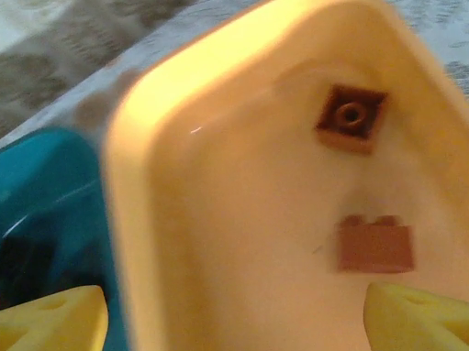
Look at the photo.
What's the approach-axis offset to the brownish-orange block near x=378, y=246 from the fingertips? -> Roughly 5.9 centimetres ahead of the tips.
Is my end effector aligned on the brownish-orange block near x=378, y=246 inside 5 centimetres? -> no
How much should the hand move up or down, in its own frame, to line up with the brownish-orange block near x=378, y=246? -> Go 2.8 centimetres down.
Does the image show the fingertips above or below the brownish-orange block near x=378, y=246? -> In the image, the fingertips are below the brownish-orange block near x=378, y=246.
